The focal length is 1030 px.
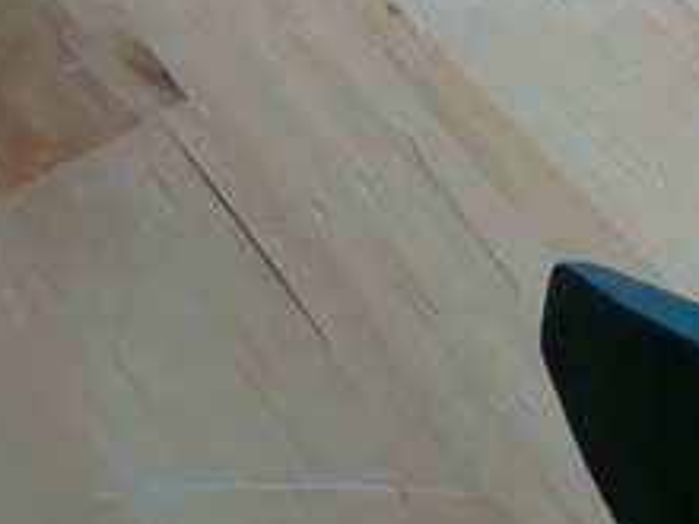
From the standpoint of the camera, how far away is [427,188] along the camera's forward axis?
0.19 meters

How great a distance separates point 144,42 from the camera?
19.8 cm

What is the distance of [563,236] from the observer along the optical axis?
0.604ft

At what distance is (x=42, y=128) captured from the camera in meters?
0.19

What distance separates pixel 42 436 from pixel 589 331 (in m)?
0.09

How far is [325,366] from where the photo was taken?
17.0cm

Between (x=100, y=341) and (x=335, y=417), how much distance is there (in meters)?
0.04

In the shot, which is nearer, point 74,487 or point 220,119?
point 74,487

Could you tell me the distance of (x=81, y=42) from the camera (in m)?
0.20

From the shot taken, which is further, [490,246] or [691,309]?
[490,246]

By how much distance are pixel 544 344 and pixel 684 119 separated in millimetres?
94

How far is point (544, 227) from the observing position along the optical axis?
0.606 feet

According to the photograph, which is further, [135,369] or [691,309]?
[135,369]

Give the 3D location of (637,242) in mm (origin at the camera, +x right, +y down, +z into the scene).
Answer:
(46, -4, 184)

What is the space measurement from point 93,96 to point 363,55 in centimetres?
5.2

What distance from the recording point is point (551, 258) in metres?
0.18

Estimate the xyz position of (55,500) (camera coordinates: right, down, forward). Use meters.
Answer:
(-0.045, 0.037, 0.157)

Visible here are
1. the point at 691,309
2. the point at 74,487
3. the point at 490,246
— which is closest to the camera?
the point at 691,309

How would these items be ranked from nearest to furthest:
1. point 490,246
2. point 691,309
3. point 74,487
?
point 691,309 < point 74,487 < point 490,246

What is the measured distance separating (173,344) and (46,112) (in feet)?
0.18

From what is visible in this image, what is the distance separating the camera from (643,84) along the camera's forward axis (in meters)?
0.20

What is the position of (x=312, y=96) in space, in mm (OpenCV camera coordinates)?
(-7, -31, 194)

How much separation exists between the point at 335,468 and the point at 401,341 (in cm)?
2.4
